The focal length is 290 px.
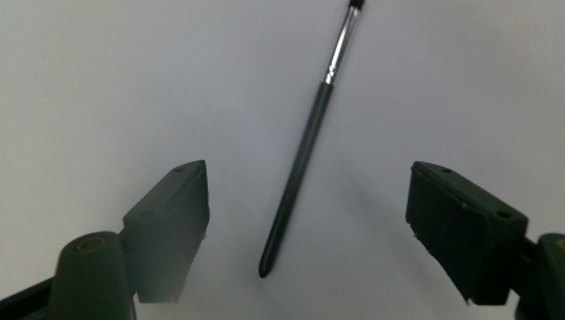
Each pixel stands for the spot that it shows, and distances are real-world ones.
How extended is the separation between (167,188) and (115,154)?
0.333ft

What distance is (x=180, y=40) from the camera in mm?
157

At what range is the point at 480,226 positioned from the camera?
6.5cm

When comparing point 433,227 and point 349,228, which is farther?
point 349,228

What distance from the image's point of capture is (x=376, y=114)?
148 millimetres

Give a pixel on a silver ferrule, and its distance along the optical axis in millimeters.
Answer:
[340,51], 149 millimeters

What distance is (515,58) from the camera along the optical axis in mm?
143

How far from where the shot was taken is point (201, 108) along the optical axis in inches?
6.11

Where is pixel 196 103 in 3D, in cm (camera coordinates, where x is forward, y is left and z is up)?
(15.6, 4.6, 3.0)

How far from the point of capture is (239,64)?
15.4 cm

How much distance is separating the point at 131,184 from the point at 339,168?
112 mm

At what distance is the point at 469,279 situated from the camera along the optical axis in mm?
70

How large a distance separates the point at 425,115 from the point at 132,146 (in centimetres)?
15.6

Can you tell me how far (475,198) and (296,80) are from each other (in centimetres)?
10.3

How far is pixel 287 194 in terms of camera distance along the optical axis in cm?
14.7

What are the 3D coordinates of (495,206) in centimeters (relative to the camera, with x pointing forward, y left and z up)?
(6.7, -5.0, -1.1)

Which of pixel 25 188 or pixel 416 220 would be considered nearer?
pixel 416 220
